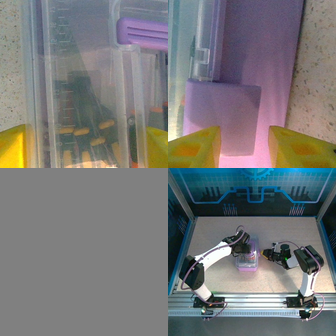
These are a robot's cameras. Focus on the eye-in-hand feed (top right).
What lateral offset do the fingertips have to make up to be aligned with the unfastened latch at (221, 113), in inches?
0.6 in left.
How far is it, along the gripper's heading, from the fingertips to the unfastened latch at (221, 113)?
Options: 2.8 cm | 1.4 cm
1.4 cm
